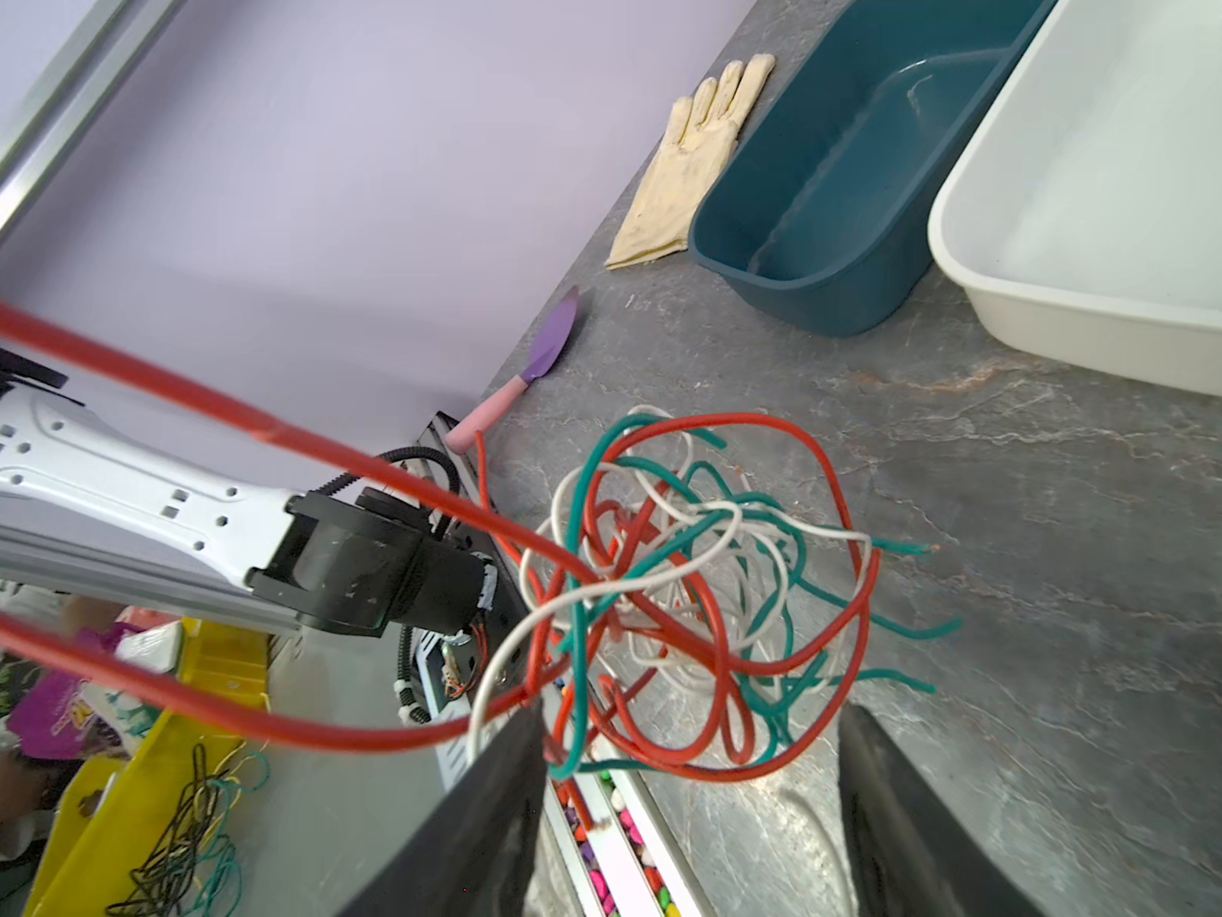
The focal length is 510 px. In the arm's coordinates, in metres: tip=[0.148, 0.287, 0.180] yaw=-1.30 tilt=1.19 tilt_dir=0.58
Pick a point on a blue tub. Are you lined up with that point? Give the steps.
Blue tub: pixel (811, 218)
Spot straight below the gripper: (938, 782)
Error right in the image ≈ 0.005 m (measured in the arm's xy plane; from this camera angle, the point appears left of the landing spot)
Error up in the image ≈ 0.341 m
Image right, in the arm's axes = (cos(yaw), sin(yaw)) = (cos(-1.30), sin(-1.30)) = (0.267, -0.964)
Image up, in the arm's axes = (-sin(yaw), cos(yaw)) = (0.964, 0.267)
Move = error right × image right + error up × image up = 0.005 × (0.267, -0.964) + 0.341 × (0.964, 0.267) = (0.330, 0.086) m
New position = tip + move = (0.148, 0.287) + (0.330, 0.086) = (0.478, 0.373) m
Distance to move = √(0.330² + 0.086²) = 0.341 m
Lined up (within 0.02 m)? 0.341 ≥ 0.02, so no
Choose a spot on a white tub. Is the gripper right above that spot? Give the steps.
White tub: pixel (1172, 215)
Spot straight below the gripper: (938, 782)
Error right in the image ≈ 0.163 m
Error up in the image ≈ 0.204 m
Image right, in the arm's axes = (cos(yaw), sin(yaw)) = (cos(-1.30), sin(-1.30)) = (0.267, -0.964)
Image up, in the arm's axes = (-sin(yaw), cos(yaw)) = (0.964, 0.267)
Move = error right × image right + error up × image up = 0.163 × (0.267, -0.964) + 0.204 × (0.964, 0.267) = (0.240, -0.103) m
New position = tip + move = (0.148, 0.287) + (0.240, -0.103) = (0.388, 0.184) m
Distance to move = √(0.240² + (-0.103)²) = 0.261 m
Lined up (within 0.02 m)? 0.261 ≥ 0.02, so no
